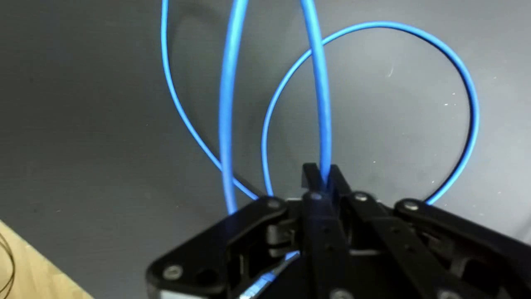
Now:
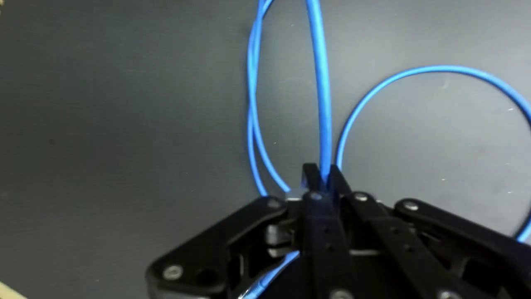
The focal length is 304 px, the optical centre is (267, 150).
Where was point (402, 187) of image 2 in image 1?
[336, 164]
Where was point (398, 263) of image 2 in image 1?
on the gripper
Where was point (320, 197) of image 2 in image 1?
on the gripper
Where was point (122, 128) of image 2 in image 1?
[93, 77]
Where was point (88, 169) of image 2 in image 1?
[60, 111]
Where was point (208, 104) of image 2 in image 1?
[171, 65]
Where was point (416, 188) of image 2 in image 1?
[349, 167]
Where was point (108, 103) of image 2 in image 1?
[83, 52]
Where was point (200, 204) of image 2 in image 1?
[155, 156]
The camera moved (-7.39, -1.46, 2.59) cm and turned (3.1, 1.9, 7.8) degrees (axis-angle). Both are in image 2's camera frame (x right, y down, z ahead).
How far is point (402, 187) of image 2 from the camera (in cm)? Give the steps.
Match in image 1: (336, 164)
Lens distortion: small
With the camera's turn undone = (336, 164) rotated by (-3.1, -1.9, -7.8) degrees = (328, 172)
Parallax in x = 328 − 402 = -74 px
Pixels from centre = 328 − 267 = 61 px
Depth = (focal length × move right − pixels from centre × move ahead) / parallax = (304 × (-7.39) − 61 × 2.59) / (-74) = (-2246.56 − 157.99) / (-74) = -2404.55 / (-74) = 32.5 cm
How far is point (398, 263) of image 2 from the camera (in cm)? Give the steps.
Match in image 1: it moves with the camera, so can't triangulate
Depth ≈ 8.4 cm
